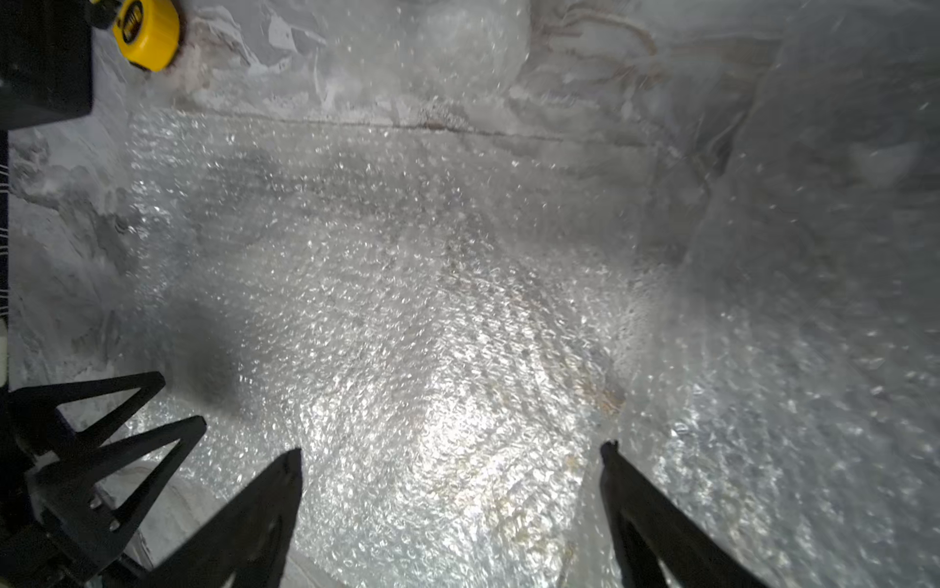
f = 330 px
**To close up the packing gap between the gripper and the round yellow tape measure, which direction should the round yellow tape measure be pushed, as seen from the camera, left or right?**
Right.

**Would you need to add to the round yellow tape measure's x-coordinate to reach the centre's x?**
Yes.

